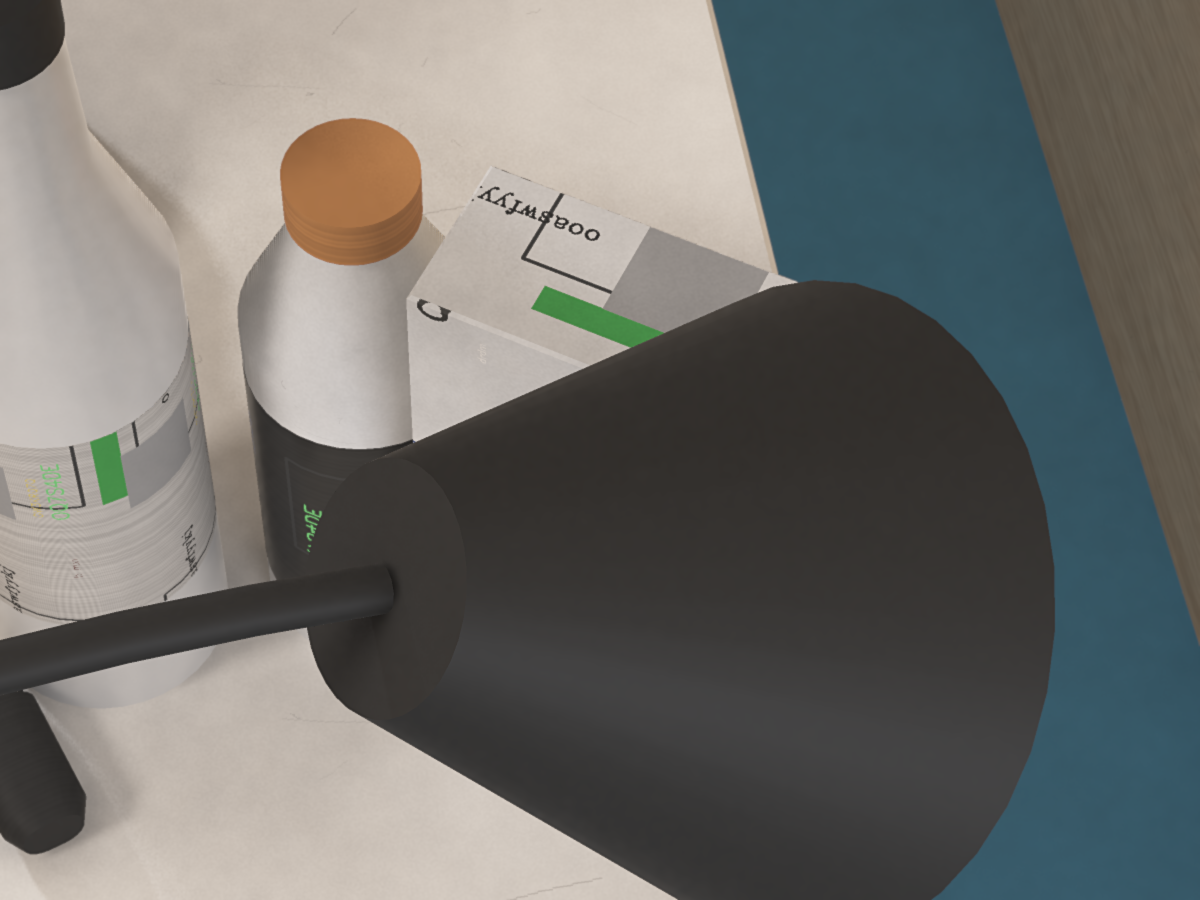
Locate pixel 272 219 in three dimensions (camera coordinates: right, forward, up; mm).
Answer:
(-91, 819, 64)

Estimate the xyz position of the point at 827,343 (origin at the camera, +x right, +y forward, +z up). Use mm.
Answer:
(37, 482, 17)

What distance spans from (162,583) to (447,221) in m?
0.168

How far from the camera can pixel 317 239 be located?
62.3cm

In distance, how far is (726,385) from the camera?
46.9 cm

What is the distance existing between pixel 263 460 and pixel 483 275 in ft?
0.386

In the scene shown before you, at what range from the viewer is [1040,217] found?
5.634 feet

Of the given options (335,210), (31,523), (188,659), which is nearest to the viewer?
(335,210)

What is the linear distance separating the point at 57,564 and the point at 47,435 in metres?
0.052

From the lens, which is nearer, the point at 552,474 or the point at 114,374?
the point at 552,474

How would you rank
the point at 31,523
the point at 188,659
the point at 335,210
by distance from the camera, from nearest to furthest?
the point at 335,210, the point at 31,523, the point at 188,659

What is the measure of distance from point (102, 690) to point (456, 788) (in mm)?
90

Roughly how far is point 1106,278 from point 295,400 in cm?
105.8

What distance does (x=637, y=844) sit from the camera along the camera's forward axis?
1.549 feet

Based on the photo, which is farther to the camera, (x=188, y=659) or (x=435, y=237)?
(x=188, y=659)

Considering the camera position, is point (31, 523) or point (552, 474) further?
point (31, 523)

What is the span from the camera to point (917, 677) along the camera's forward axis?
0.459 metres

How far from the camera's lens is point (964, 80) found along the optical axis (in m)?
1.775

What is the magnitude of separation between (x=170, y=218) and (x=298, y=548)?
5.87 inches

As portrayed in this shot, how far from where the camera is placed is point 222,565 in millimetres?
733

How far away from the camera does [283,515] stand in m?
0.700

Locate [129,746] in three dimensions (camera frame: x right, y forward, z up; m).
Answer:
(-0.116, 0.725, -0.073)

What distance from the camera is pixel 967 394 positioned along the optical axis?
0.477m
